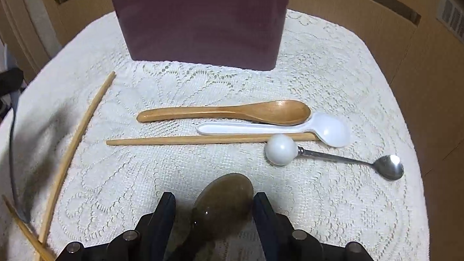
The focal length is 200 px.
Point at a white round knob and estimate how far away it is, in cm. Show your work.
Position in the image: (280, 147)
Endpoints: (270, 137), (290, 161)
Apparent size = √((290 - 270)² + (161 - 137)²) = 31 px
True size ≈ 2.2 cm
Distance from the camera = focal length · true size / apparent size = 200 · 2.2 / 31 = 14.2 cm
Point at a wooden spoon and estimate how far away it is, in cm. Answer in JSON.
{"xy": [280, 113], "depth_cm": 15.2}
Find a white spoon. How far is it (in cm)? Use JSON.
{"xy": [332, 131], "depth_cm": 14.0}
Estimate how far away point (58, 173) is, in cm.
13.7
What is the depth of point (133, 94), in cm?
18.7
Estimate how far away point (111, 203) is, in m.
0.126
